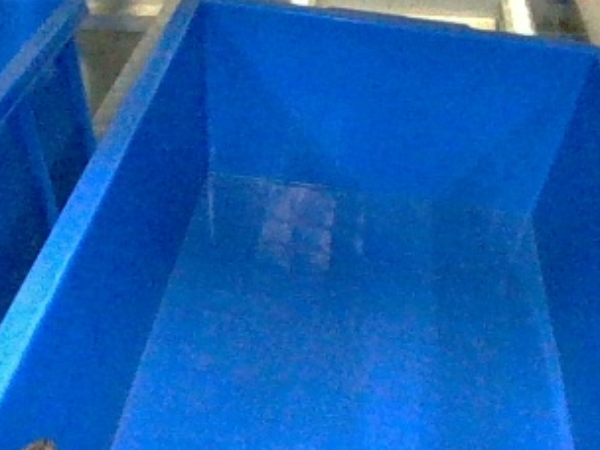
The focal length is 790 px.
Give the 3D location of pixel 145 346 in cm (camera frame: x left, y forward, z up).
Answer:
(11.2, 56.7, -8.8)

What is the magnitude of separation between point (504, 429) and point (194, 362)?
0.224 meters

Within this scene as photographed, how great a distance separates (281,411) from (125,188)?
0.605ft

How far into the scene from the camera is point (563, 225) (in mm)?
657

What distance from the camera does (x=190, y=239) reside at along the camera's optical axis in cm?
68.3

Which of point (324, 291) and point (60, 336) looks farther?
point (324, 291)

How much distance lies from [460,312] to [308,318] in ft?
0.406

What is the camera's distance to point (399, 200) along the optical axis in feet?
2.460

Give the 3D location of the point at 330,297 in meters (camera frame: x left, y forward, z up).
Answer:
(-0.025, 0.635, -0.059)

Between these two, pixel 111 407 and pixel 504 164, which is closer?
pixel 111 407

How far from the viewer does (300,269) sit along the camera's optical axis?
2.169 ft

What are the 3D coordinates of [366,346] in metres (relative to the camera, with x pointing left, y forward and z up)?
(-0.050, 0.591, -0.092)

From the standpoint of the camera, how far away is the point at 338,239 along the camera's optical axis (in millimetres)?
697

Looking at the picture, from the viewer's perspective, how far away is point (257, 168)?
0.759 meters

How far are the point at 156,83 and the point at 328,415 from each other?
0.258 metres

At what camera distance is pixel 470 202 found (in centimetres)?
75.5

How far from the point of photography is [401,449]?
51.6 centimetres

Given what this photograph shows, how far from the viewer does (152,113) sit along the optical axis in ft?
1.795

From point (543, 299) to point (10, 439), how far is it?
18.03 inches

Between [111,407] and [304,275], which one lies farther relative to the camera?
[304,275]

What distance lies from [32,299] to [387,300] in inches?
13.10
